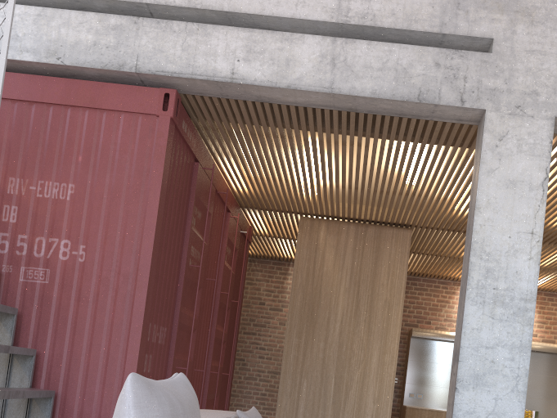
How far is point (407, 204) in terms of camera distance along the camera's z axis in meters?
8.64

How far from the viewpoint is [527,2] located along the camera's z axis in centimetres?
580

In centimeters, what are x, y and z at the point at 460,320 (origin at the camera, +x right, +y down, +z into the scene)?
(139, 83, 535)

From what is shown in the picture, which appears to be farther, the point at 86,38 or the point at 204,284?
the point at 204,284

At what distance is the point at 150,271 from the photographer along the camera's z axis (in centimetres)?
568

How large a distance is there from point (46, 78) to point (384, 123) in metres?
2.74

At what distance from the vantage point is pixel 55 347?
5585mm

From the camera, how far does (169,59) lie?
19.5 ft

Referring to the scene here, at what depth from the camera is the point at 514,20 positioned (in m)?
5.78

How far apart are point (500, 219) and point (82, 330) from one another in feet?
10.9

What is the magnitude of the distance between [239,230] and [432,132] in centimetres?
363

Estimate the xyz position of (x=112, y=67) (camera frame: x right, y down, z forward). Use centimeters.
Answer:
(-128, -107, 597)

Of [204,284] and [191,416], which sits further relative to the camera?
[204,284]

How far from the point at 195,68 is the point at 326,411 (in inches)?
192

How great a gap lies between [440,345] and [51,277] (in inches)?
329

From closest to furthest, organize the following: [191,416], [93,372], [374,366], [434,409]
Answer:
[191,416], [93,372], [374,366], [434,409]

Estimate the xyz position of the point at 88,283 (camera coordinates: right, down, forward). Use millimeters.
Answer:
(-1478, 583, 5688)

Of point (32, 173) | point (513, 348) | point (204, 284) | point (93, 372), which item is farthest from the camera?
point (204, 284)

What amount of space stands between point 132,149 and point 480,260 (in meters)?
2.84

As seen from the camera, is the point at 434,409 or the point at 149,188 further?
the point at 434,409

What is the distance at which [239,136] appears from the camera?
704cm

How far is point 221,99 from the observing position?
20.4 ft

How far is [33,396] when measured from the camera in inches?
198
